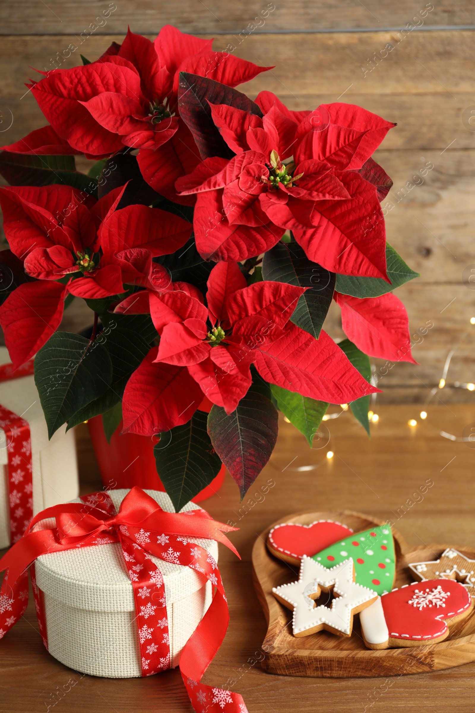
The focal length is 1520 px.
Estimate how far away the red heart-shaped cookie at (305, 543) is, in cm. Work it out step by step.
Opposite edges: (267, 541), (353, 533)
Actual span ≈ 7.2 cm
Span in the image = sqrt((353 - 267)^2 + (541 - 533)^2) = 86 px
Distance from the camera = focal length * actual span / span in the image = 1520 * 7.2 / 86 = 127.3 cm
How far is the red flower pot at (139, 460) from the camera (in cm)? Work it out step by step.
Opposite edges: (88, 427), (221, 486)
Actual span ≈ 12.5 cm
Span in the image = sqrt((221 - 88)^2 + (486 - 427)^2) = 145 px
Distance from the camera = focal length * actual span / span in the image = 1520 * 12.5 / 145 = 131.0 cm
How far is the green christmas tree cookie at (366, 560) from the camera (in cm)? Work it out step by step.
Opposite edges: (313, 558), (395, 558)
Actual span ≈ 6.7 cm
Span in the image = 395 - 313 = 82 px
Distance from the camera = focal length * actual span / span in the image = 1520 * 6.7 / 82 = 124.2 cm
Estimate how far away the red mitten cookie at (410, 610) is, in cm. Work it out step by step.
Opposite edges: (361, 623), (472, 610)
Actual span ≈ 8.7 cm
Span in the image = sqrt((472 - 361)^2 + (623 - 610)^2) = 112 px
Distance from the camera = focal length * actual span / span in the image = 1520 * 8.7 / 112 = 118.1 cm
